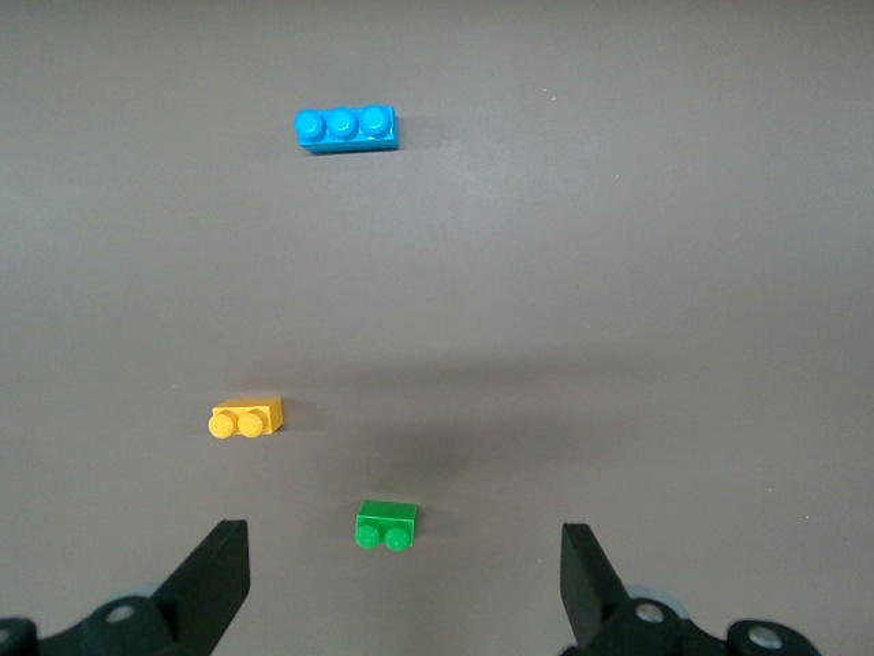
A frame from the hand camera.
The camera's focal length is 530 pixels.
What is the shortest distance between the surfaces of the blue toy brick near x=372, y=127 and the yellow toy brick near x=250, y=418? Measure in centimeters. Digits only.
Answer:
26.3
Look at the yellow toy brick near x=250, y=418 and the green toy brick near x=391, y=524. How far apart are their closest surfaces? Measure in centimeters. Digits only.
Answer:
12.7
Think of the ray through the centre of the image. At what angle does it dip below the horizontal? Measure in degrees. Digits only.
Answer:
82
